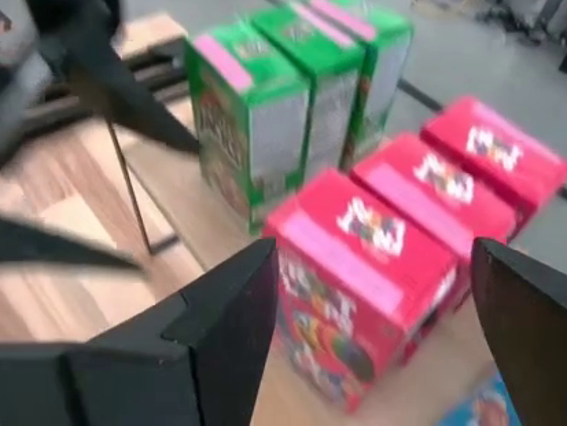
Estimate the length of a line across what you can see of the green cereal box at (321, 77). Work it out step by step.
Physical span: about 10.3 cm
Opposite edges: (296, 2), (344, 143)
Apparent span = sqrt((344 - 296)^2 + (143 - 2)^2) = 149 px
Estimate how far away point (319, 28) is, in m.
0.278
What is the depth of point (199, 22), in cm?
228.0
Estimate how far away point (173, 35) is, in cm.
68.6
